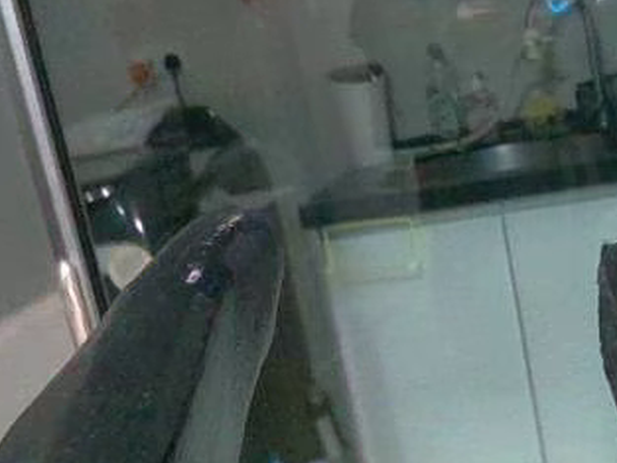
Estimate how far from the lens the surface at x=6, y=66 is. 0.699 m
How far does the surface at x=207, y=268 lie from the point of view of this shot? 0.079 m
what is distance between the surface at x=207, y=268 and the surface at x=75, y=298 0.673 m
Give the depth of the surface at x=107, y=391 relative to the camera. 0.067 m
